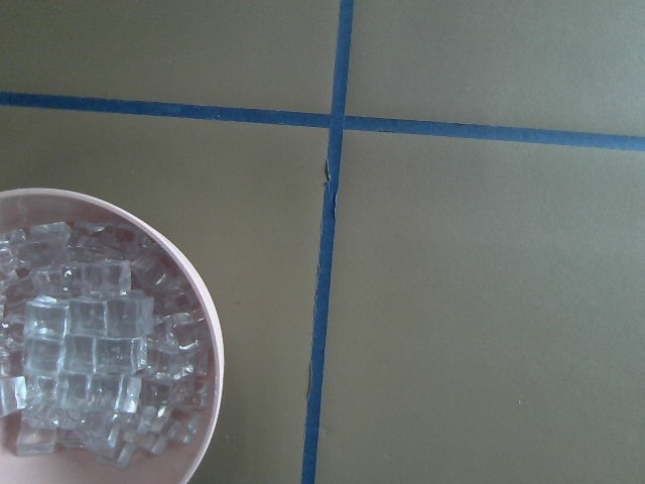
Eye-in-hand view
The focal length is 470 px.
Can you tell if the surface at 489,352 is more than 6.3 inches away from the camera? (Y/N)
Y
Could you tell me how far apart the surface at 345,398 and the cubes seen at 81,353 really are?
7.3 inches
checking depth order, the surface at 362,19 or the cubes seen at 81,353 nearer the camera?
the cubes seen at 81,353
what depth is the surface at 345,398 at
13.8 inches
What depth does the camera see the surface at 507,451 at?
13.7 inches
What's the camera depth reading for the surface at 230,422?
13.9 inches
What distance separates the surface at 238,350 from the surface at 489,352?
7.4 inches
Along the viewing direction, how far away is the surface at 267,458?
13.9 inches
